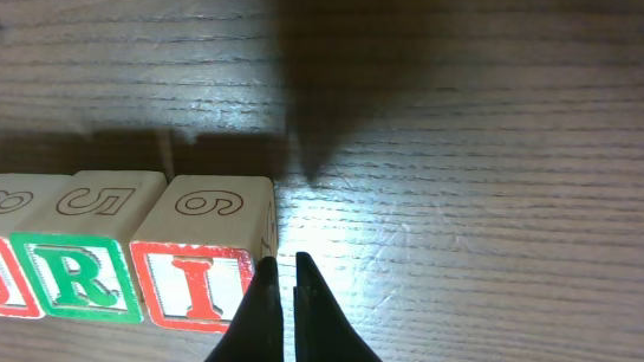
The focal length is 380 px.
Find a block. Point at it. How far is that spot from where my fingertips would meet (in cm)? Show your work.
Where the fingertips would meet: pixel (274, 288), depth ≈ 9.5 cm
Block: pixel (203, 237), depth ≈ 9.0 cm
Forward = object depth − fingertip depth = 9.0 − 9.5 = -0.5 cm
Right of the fingertips ≈ -1.6 cm
Down from the fingertips ≈ -1.4 cm
Distance = √(forward² + right² + down²) = √((-0.5)² + (-1.6)² + (-1.4)²) = 2.2 cm
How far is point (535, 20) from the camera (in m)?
0.083
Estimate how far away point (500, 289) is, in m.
0.117
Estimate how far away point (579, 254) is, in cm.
10.8
